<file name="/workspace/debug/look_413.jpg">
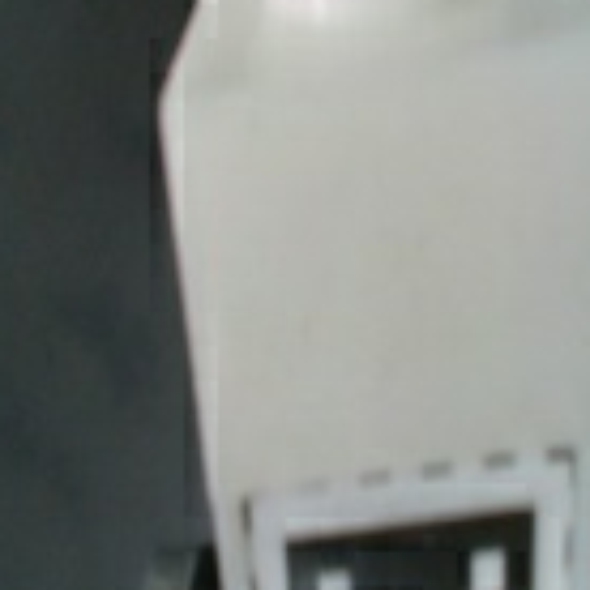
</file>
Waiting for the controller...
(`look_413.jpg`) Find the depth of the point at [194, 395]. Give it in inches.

Approx. 6.5 in

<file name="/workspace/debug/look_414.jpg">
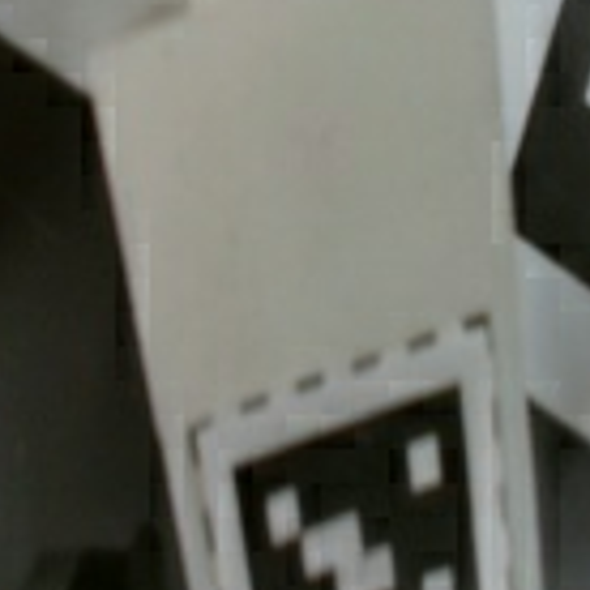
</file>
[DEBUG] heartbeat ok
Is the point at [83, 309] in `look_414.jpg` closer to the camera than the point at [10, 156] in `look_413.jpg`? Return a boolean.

True

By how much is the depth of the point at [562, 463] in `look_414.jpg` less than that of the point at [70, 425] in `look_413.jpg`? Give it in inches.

3.1 in

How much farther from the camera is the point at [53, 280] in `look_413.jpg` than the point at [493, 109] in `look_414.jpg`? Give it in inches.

4.3 in

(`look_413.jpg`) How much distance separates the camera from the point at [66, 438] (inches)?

Approx. 6.7 in

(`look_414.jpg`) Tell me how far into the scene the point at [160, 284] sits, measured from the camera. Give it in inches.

Approx. 2.1 in

